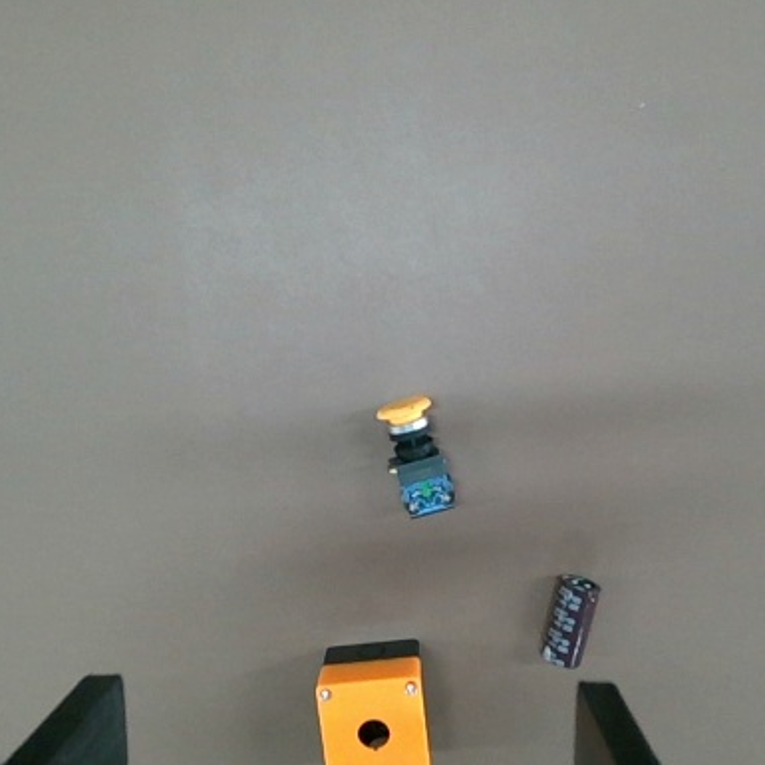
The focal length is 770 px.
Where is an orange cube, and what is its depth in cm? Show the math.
Location: (372, 716)
Endpoints: (318, 723), (426, 710)
Size in pixels = √((426 - 318)² + (723 - 710)²) = 109 px
Actual size ≈ 7.5 cm
Distance from the camera = focal length × actual size / size in pixels = 770 × 7.5 / 109 = 53.0 cm
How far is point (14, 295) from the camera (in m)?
0.541
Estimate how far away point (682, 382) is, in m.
0.550
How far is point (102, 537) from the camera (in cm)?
56.7
